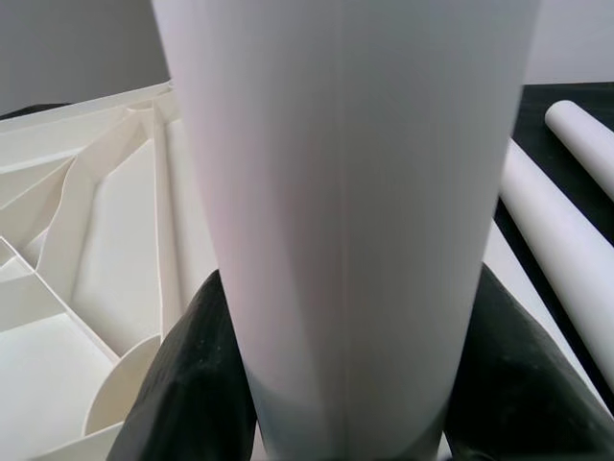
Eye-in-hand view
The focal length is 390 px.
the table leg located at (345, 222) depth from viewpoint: 54 millimetres
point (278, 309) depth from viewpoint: 55 millimetres
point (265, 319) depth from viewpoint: 55 millimetres
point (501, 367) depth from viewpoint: 56 millimetres
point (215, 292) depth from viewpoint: 70 millimetres
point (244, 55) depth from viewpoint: 46 millimetres
